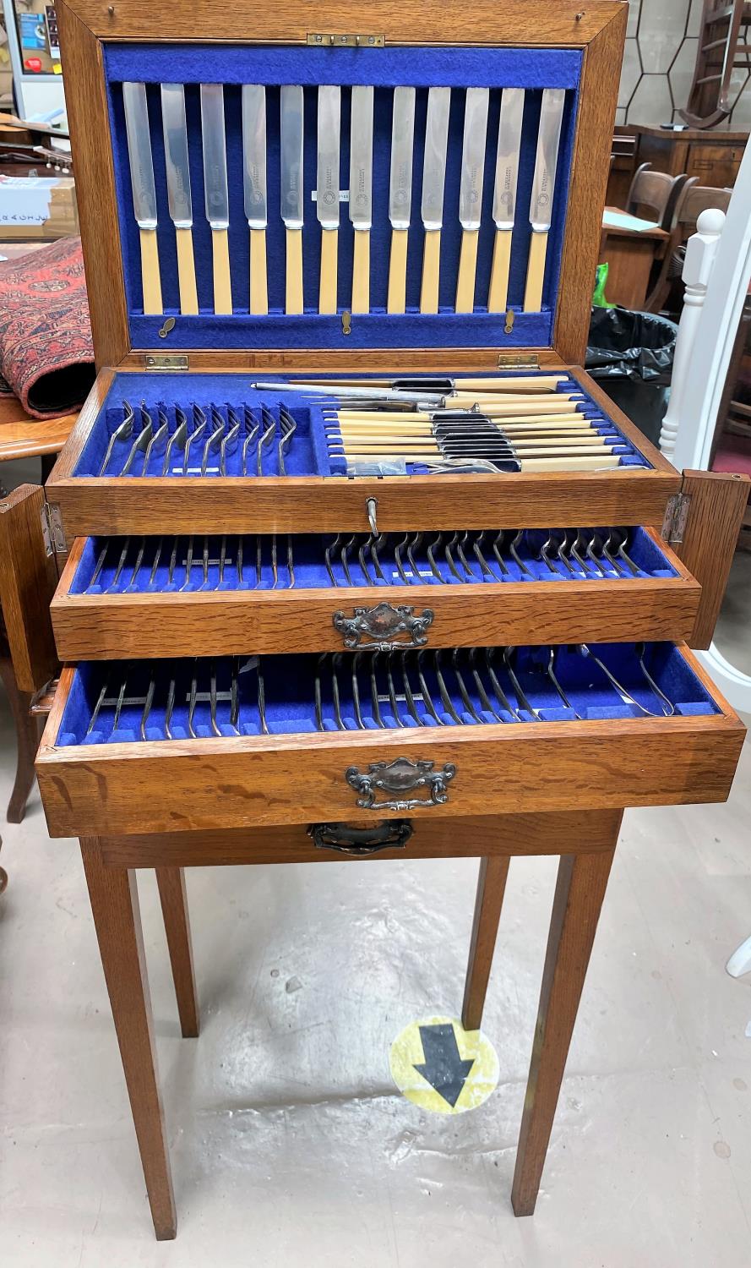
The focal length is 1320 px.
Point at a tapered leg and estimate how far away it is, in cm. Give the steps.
Pixel: (131, 1019)
Edge pixels: (93, 837), (169, 1237)
Size in pixels = sqrt((169 - 93)^2 + (1237 - 837)^2) = 407 px
Actual size: about 42.7 cm
Distance from the camera = focal length * actual size / size in pixels = 1320 * 42.7 / 407 = 138.5 cm
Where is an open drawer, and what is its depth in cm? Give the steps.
Pixel: (381, 735)
Edge pixels: (42, 750), (741, 724)
Size in pixels = sqrt((741 - 42)^2 + (750 - 724)^2) = 699 px
Actual size: about 64.5 cm
Distance from the camera = focal length * actual size / size in pixels = 1320 * 64.5 / 699 = 121.8 cm
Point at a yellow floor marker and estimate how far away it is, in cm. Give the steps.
Pixel: (443, 1065)
Edge pixels: (391, 1046), (497, 1084)
Size in pixels = sqrt((497 - 391)^2 + (1084 - 1046)^2) = 113 px
Actual size: about 15.7 cm
Distance from the camera = focal length * actual size / size in pixels = 1320 * 15.7 / 113 = 183.4 cm
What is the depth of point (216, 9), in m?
1.412
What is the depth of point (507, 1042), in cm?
189.5
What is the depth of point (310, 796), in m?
1.194
